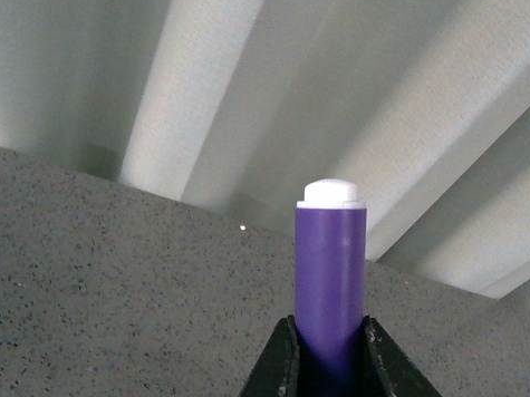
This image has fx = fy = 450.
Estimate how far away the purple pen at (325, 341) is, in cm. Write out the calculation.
Physical size ≈ 1.2 cm
Edge pixels: (300, 341), (358, 343)
Size in the image = sqrt((358 - 300)^2 + (343 - 341)^2) = 58 px
Depth = focal length * physical size / size in the image = 450 * 1.2 / 58 = 9.3 cm
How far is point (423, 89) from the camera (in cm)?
29.9
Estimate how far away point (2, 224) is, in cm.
26.5
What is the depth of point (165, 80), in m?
0.271
